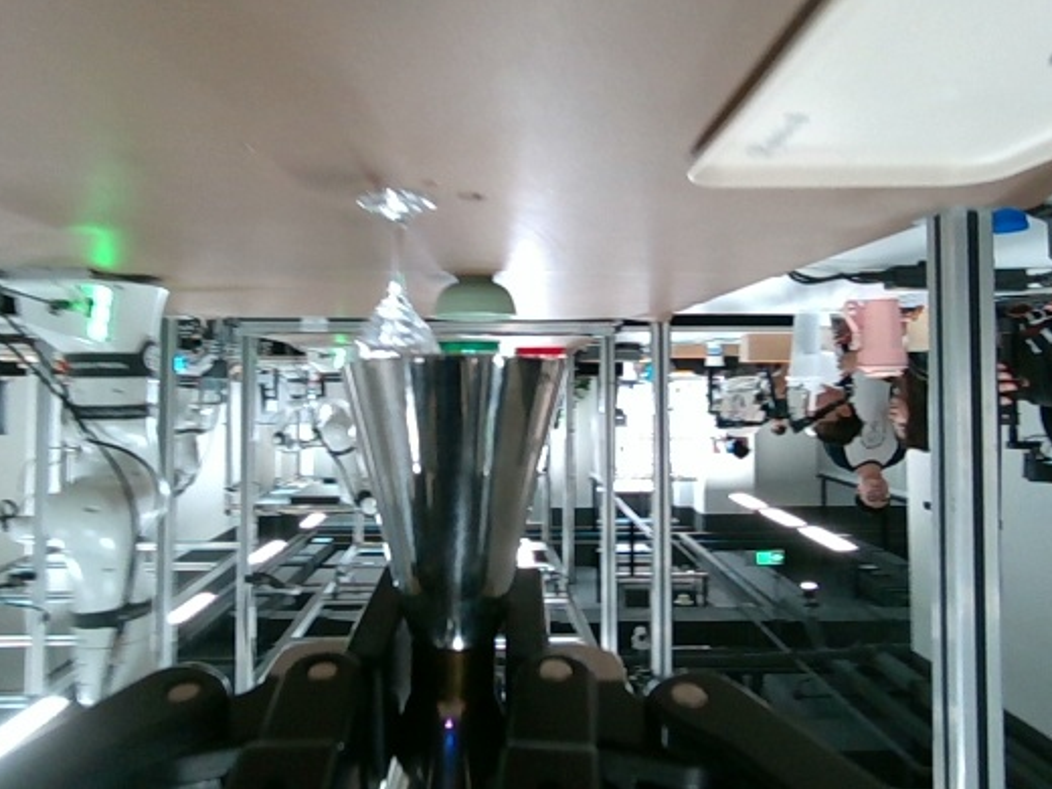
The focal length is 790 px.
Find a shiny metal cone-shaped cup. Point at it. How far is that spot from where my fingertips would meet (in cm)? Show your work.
Where the fingertips would meet: pixel (458, 641), depth: about 16.4 cm
Shiny metal cone-shaped cup: pixel (450, 425), depth: about 12.6 cm
Forward = object depth - fingertip depth = 12.6 - 16.4 = -3.8 cm
Right of the fingertips: about 0.1 cm
Down from the fingertips: about -4.9 cm
Distance = sqrt(forward^2 + right^2 + down^2) = sqrt((-3.8)^2 + 0.1^2 + (-4.9)^2) = 6.2 cm
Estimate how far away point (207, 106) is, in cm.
43.7
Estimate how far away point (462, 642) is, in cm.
13.1
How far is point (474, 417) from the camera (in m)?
0.126
